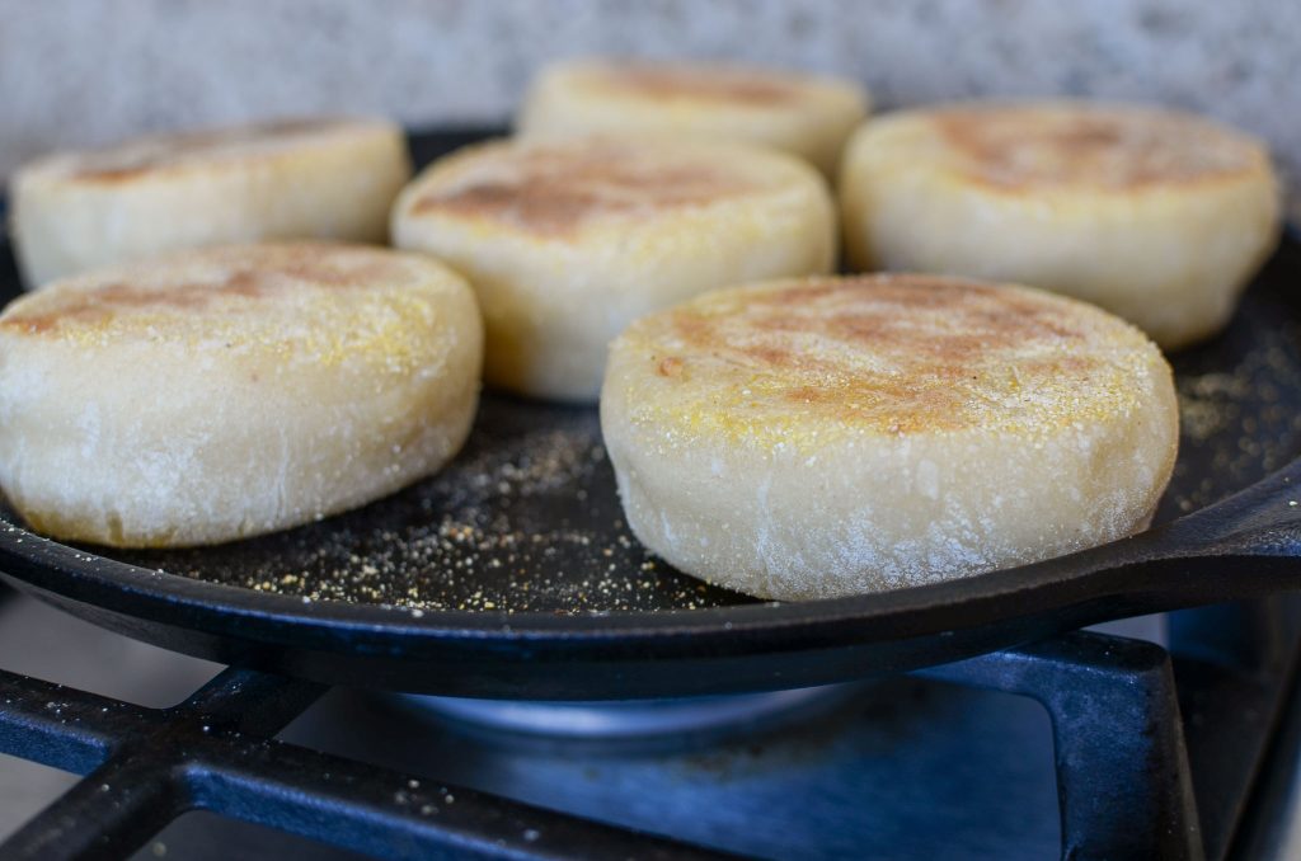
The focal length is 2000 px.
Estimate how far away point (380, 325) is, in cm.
34.0
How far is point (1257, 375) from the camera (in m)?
0.397
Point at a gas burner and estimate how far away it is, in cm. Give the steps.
Position in the image: (632, 715)
Edges: (404, 704), (850, 692)
Size in the image = √((850 − 404)² + (704 − 692)²) = 446 px
Real size ≈ 8.1 cm
Depth = focal length × real size / size in the image = 2000 × 8.1 / 446 = 36.3 cm
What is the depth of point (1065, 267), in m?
0.385
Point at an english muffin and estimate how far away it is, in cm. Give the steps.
Position in the image: (882, 431)
Edges: (605, 438), (1175, 423)
Size in the image = √((1175 − 605)² + (438 − 423)²) = 570 px
Real size ≈ 8.7 cm
Depth = focal length × real size / size in the image = 2000 × 8.7 / 570 = 30.5 cm
